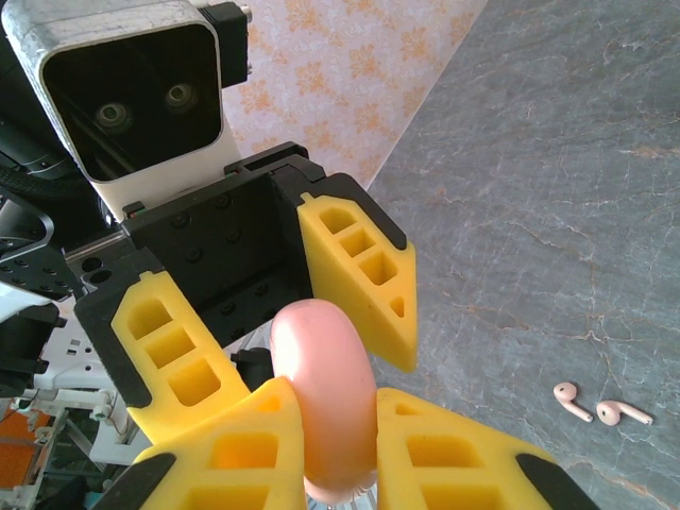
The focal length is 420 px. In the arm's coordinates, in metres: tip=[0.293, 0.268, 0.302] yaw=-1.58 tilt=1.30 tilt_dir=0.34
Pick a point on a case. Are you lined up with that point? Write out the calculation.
Case: at (320, 372)
Where the gripper would land if lowered straight down: (345, 407)
Gap right in the image ≈ 0.006 m (measured in the arm's xy plane; from this camera angle, the point appears left of the landing spot)
Gap up in the image ≈ 0.003 m
Image right, in the arm's axes = (cos(yaw), sin(yaw)) = (cos(-1.58), sin(-1.58)) = (-0.009, -1.000)
Image up, in the arm's axes = (-sin(yaw), cos(yaw)) = (1.000, -0.009)
Move = gap right × image right + gap up × image up = 0.006 × (-0.009, -1.000) + 0.003 × (1.000, -0.009) = (0.003, -0.006) m
Goal = tip + move = (0.293, 0.268) + (0.003, -0.006) = (0.296, 0.262) m
Length of the move = √(0.003² + (-0.006)²) = 0.007 m
Lined up (within 0.02 m)? 0.007 < 0.02, so yes
